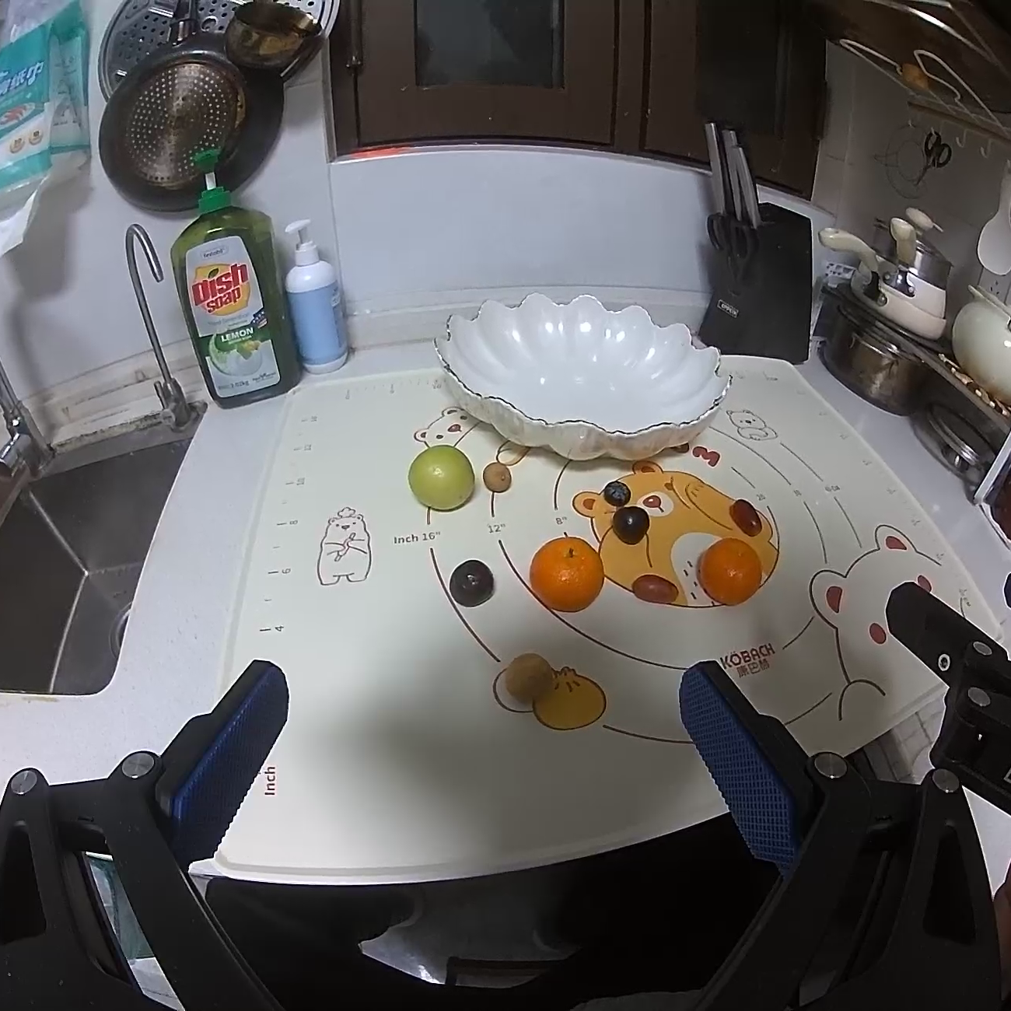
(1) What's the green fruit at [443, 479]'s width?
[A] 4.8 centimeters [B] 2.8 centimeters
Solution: [A]
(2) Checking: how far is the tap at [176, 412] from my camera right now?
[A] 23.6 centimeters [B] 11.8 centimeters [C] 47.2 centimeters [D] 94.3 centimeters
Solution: [C]
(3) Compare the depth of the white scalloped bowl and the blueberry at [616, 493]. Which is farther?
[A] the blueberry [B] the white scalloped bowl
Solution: [B]
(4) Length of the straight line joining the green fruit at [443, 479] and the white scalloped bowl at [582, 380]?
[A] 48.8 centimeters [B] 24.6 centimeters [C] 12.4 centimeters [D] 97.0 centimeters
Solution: [B]
